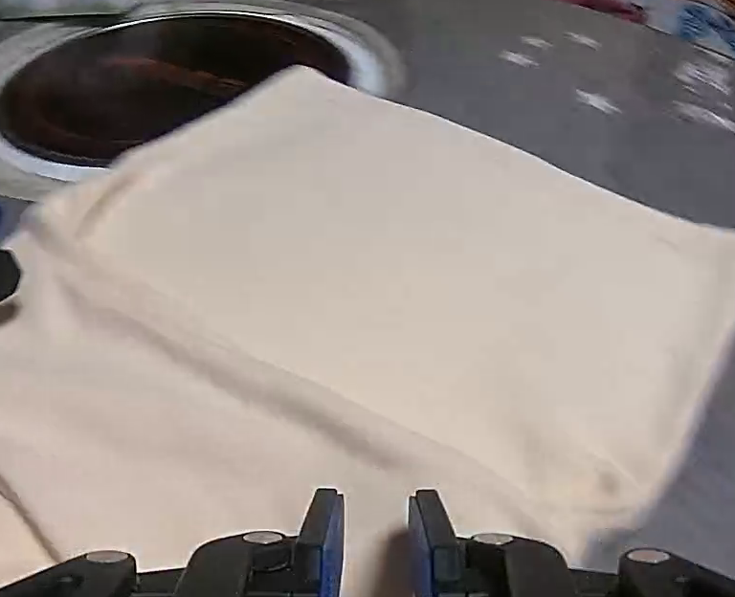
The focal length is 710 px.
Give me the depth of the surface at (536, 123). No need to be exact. 0.41 metres
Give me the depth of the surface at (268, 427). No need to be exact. 0.22 metres
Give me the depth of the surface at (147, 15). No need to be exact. 0.53 metres
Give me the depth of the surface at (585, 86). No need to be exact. 0.46 metres
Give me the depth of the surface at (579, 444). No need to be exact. 0.22 metres
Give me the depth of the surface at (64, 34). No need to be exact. 0.50 metres
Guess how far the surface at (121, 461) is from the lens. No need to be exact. 0.20 metres
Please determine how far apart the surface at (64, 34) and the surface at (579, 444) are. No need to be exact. 0.49 metres
